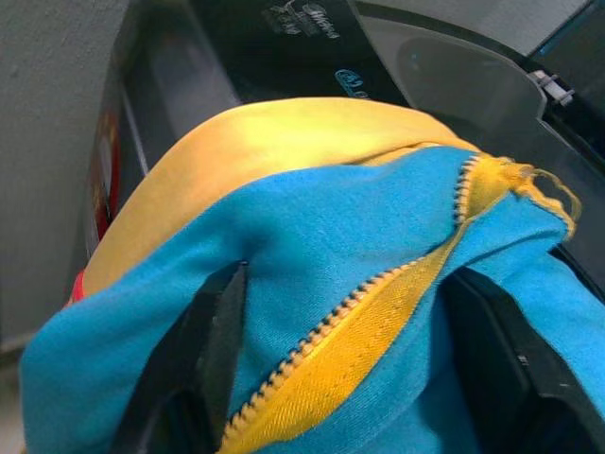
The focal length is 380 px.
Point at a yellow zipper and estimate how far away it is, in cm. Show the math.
Pixel: (319, 374)
Endpoints: (355, 290), (399, 332)
Span in the image = sqrt((399 - 355)^2 + (332 - 290)^2) = 61 px
True span ≈ 1.5 cm
Distance from the camera = focal length * true span / span in the image = 380 * 1.5 / 61 = 9.3 cm
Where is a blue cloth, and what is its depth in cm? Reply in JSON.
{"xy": [316, 231], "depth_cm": 10.4}
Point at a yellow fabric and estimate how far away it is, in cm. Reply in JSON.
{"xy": [250, 142], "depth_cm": 13.1}
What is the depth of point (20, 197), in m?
0.436
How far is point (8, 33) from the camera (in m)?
0.311
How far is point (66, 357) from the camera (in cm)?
10.3
